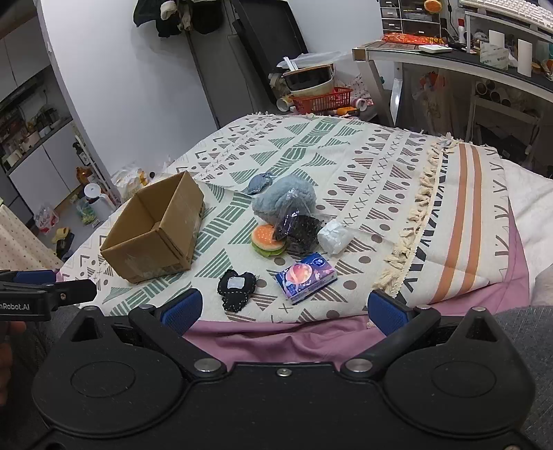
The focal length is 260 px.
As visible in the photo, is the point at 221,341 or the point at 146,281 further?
the point at 146,281

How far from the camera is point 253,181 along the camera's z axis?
0.525 m

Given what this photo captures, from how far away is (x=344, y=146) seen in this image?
0.561m

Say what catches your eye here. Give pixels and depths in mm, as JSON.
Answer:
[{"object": "burger plush", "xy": [269, 240], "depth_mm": 389}]

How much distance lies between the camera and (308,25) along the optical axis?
0.928m

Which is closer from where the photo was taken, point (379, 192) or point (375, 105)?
point (379, 192)

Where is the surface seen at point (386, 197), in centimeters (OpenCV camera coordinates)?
(18.8, -5.7, 44.8)

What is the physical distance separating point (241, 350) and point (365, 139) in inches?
20.96

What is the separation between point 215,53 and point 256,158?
49.00 inches

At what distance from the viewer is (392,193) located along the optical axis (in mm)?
449

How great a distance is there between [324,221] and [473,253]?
245 millimetres

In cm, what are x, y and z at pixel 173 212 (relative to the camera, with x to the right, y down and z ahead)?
(-18.4, -2.6, 40.2)

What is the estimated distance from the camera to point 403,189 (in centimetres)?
45.2

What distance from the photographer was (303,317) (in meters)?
0.313

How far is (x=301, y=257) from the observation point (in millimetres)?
397

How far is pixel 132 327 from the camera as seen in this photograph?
7.4 cm

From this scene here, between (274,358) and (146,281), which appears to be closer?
(274,358)

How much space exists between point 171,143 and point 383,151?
1513 millimetres
